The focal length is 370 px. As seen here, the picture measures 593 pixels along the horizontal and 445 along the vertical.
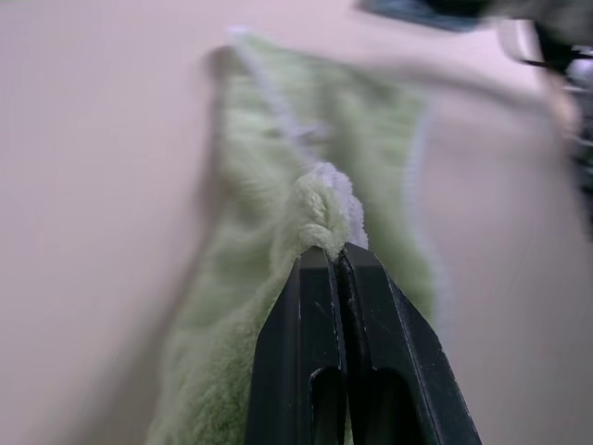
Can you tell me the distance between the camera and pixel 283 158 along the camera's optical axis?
249mm

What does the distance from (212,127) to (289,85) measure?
93 millimetres

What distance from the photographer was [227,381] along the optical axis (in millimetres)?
74

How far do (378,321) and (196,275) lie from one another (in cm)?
13.4

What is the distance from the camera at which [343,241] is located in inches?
3.61

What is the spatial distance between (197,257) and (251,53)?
9.90 inches

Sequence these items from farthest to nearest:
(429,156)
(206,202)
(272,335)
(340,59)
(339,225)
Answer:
(340,59) → (429,156) → (206,202) → (339,225) → (272,335)

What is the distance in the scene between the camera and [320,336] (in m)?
0.062

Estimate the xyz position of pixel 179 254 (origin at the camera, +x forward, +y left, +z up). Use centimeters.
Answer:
(19.2, 6.2, -1.6)

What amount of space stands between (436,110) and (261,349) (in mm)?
340

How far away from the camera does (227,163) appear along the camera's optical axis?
241 millimetres

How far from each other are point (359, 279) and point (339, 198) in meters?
0.037

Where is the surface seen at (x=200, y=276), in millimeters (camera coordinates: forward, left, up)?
(181, 47, -26)

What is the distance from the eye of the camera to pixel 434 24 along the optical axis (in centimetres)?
52.3

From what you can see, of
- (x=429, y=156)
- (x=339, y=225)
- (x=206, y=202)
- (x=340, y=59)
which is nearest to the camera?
(x=339, y=225)

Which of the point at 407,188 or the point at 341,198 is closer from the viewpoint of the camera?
the point at 341,198

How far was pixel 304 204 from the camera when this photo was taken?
0.102 metres

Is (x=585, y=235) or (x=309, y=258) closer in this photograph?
(x=309, y=258)

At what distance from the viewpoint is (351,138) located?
284 millimetres

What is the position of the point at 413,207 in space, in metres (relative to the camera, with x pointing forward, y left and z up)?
(0.242, -0.078, 0.011)

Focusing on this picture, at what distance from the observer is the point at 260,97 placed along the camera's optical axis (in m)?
0.302

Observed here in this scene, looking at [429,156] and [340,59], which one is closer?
[429,156]
